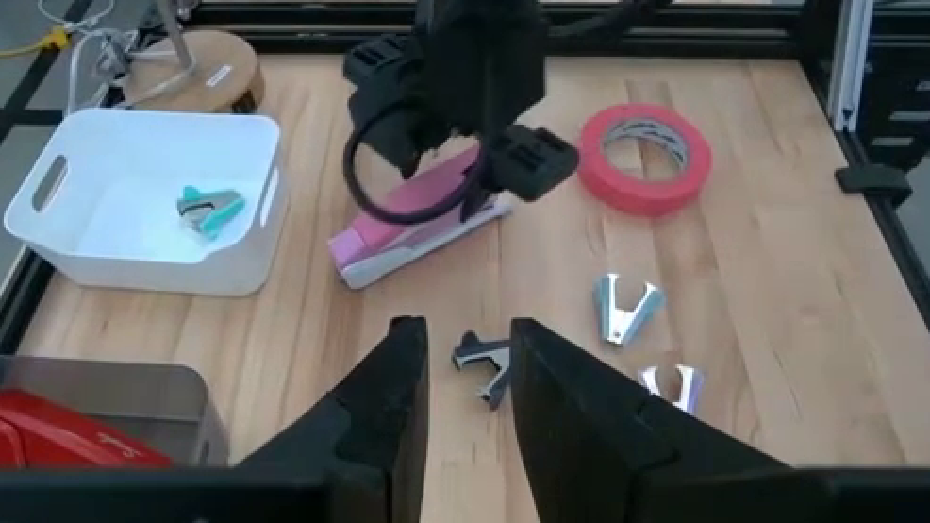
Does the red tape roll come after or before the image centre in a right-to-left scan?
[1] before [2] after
1
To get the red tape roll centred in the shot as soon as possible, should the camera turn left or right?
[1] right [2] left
1
